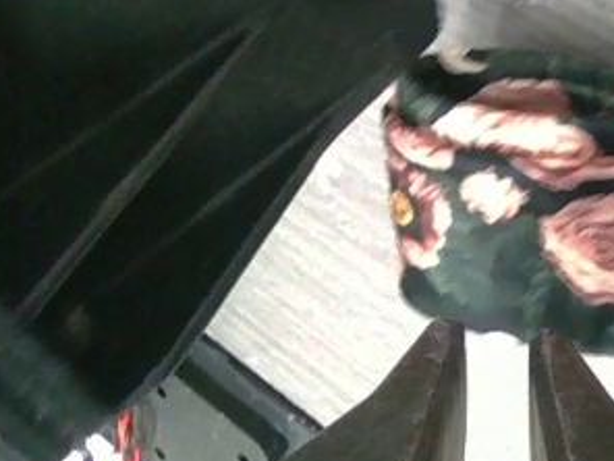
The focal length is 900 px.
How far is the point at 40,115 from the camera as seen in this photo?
10.4 centimetres

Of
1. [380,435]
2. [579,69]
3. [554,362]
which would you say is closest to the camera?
[380,435]

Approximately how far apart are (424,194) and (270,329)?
136 millimetres

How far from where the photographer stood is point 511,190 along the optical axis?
14.3 centimetres

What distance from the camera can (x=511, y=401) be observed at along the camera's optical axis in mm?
222

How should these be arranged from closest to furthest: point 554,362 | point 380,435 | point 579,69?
1. point 380,435
2. point 554,362
3. point 579,69

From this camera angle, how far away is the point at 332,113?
13.4 cm

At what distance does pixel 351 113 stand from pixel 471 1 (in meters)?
0.051

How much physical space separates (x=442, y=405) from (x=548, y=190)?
46mm

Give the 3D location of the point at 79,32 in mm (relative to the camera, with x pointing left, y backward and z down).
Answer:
(23, -101, -21)

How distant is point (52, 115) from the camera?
0.343 feet

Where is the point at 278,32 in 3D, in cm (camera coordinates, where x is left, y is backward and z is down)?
(0.3, -11.9, -2.6)

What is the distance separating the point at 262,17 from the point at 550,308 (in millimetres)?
68

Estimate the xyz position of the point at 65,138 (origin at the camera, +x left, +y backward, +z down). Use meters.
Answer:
(0.026, -0.107, -0.010)

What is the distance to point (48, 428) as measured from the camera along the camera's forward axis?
0.108m

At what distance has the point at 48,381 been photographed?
104 millimetres

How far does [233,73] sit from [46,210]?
0.093 ft

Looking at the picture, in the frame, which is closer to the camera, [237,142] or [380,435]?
[380,435]

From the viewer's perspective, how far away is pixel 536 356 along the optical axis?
4.92 inches

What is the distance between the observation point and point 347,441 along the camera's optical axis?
0.312 ft

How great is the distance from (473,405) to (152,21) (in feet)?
0.510

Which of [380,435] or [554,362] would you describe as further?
[554,362]
